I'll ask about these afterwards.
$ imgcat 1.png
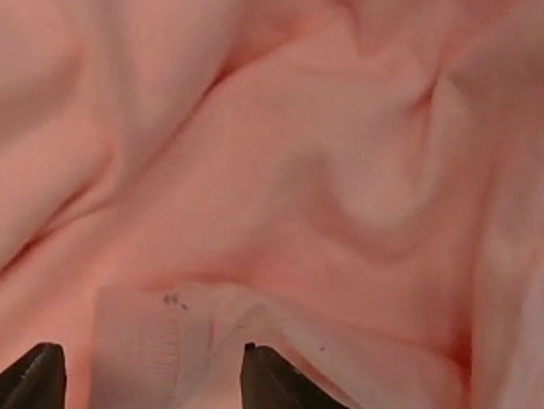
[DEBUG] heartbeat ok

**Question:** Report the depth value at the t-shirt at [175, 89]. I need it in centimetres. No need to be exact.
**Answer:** 16

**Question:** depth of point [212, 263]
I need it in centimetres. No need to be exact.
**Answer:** 18

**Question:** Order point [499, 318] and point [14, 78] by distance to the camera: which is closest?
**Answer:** point [14, 78]

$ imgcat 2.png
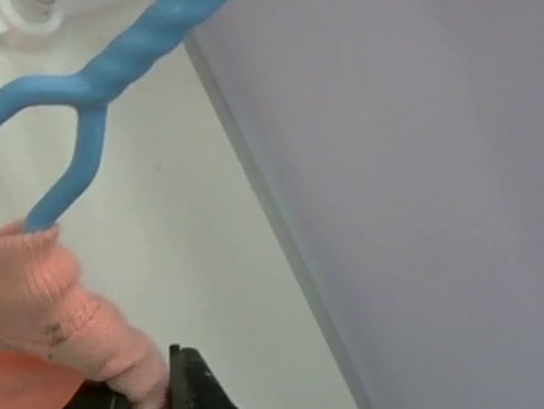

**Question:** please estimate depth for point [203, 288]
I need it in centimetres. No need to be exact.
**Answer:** 61

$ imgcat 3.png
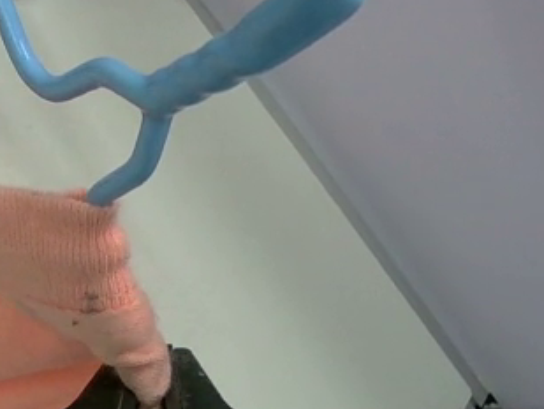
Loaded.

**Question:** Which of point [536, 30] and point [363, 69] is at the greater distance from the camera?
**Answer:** point [363, 69]

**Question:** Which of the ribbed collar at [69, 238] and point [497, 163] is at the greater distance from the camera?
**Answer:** point [497, 163]

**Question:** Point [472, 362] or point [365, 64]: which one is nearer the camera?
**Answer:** point [365, 64]

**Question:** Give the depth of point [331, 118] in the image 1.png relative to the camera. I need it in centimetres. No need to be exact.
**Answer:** 19

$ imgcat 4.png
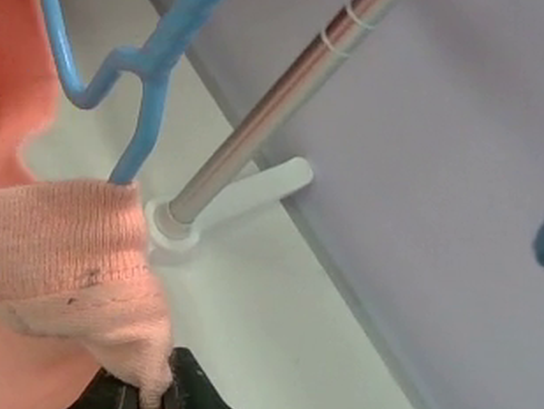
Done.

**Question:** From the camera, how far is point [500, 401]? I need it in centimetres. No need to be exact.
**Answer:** 67

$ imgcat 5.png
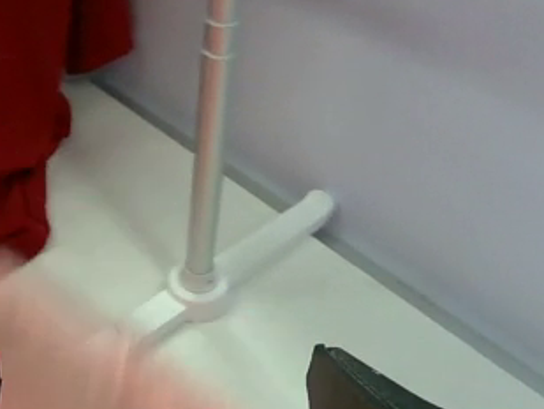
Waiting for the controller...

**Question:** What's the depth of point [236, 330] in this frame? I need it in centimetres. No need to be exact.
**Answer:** 63

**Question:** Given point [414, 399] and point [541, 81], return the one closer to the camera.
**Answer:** point [414, 399]

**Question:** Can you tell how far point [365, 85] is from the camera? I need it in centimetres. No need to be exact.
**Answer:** 66

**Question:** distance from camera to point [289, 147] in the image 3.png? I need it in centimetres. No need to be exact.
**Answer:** 68

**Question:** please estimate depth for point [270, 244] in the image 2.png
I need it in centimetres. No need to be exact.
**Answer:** 68

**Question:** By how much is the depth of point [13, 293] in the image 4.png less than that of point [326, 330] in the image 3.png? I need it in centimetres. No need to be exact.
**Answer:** 53

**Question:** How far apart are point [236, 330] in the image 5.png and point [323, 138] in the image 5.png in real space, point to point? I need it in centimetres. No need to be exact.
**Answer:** 22

